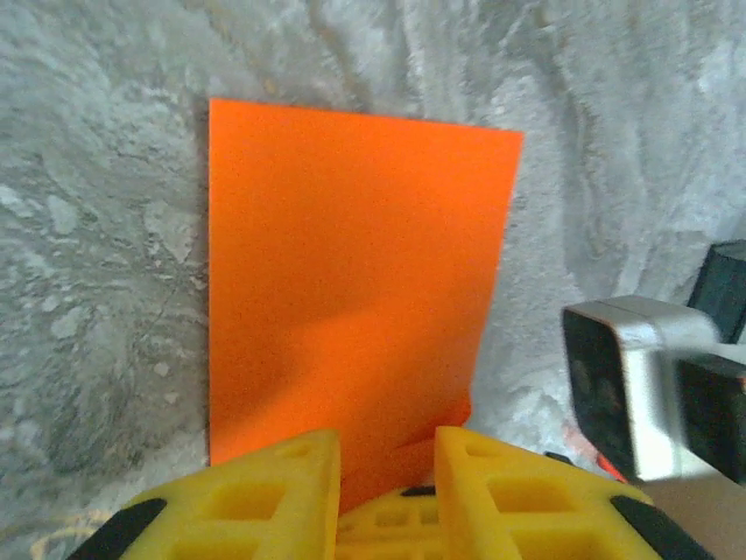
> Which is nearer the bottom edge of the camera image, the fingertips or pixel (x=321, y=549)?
Pixel (x=321, y=549) is nearer the bottom of the camera image than the fingertips.
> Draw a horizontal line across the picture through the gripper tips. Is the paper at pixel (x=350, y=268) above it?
Yes.
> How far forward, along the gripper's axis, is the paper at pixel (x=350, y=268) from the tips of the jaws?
That'd be 2.8 centimeters.
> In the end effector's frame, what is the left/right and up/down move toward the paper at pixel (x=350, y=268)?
It's 0.8 centimeters left and 2.9 centimeters up in the gripper's frame.
